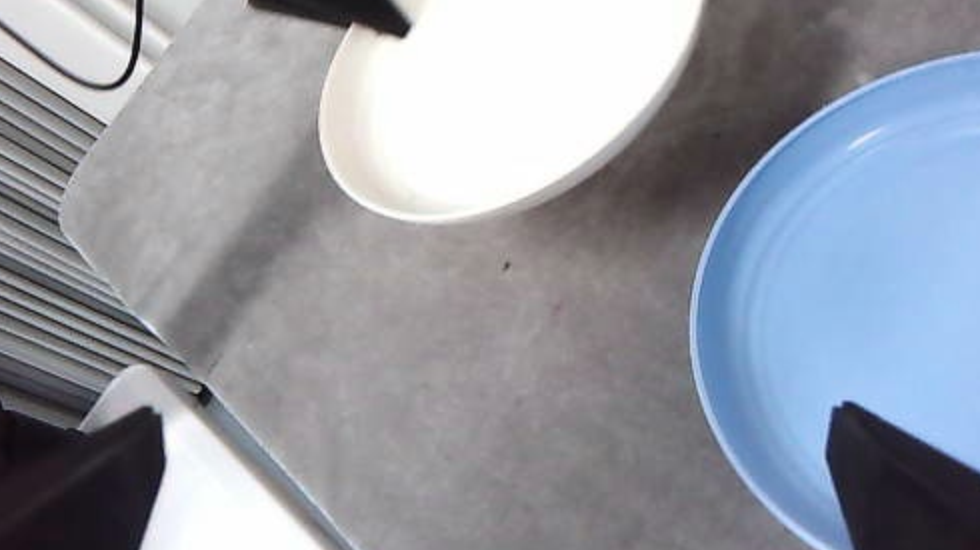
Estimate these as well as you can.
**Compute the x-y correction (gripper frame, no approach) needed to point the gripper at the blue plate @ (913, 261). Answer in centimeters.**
15 right, then 6 down

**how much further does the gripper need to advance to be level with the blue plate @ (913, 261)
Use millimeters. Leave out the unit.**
201

